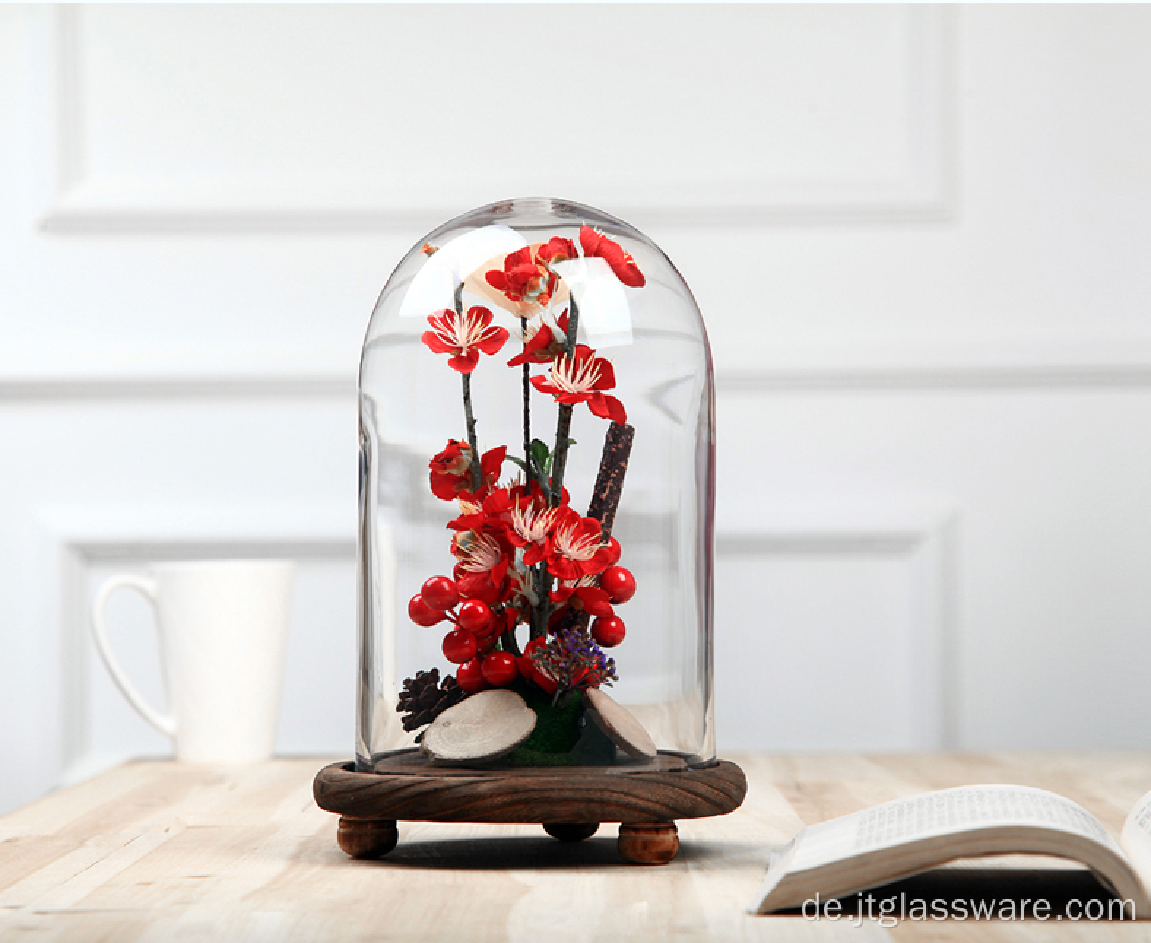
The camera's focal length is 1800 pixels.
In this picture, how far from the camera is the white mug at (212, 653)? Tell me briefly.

42.0 inches or so.

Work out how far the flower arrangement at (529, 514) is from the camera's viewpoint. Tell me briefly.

About 28.8 inches from the camera.

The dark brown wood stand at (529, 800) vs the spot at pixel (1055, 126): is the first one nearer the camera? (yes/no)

yes

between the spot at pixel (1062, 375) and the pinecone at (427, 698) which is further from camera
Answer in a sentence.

The spot at pixel (1062, 375) is farther.

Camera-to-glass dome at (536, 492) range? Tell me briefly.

Roughly 29.3 inches from the viewpoint.

